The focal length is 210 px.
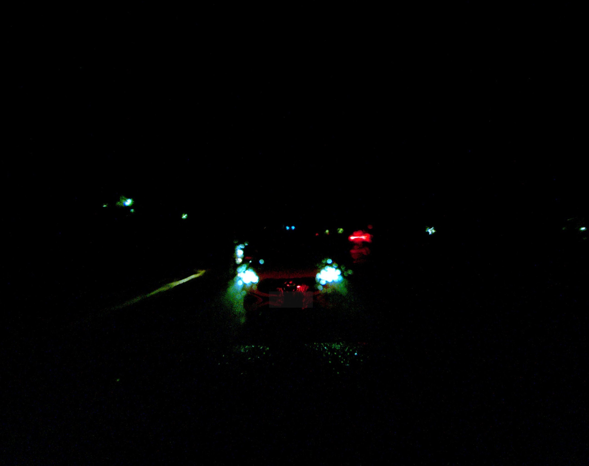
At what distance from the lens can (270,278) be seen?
347 centimetres

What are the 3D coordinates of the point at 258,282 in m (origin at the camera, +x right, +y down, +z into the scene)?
(-0.62, 0.78, 3.43)

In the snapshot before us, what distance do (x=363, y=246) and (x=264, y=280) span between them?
2021 centimetres

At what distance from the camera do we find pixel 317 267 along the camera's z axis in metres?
3.90

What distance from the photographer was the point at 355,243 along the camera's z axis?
63.3 feet

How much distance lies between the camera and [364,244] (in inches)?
747

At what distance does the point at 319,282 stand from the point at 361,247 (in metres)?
16.7

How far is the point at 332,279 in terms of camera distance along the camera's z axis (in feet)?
11.9

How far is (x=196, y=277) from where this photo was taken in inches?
319

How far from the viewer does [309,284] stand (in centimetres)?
332

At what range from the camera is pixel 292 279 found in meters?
3.40

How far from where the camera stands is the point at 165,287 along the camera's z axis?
6.41 metres

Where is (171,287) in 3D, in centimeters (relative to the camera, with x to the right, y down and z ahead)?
(-391, 165, 653)

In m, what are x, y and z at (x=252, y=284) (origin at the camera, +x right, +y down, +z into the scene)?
(-0.73, 0.81, 3.44)
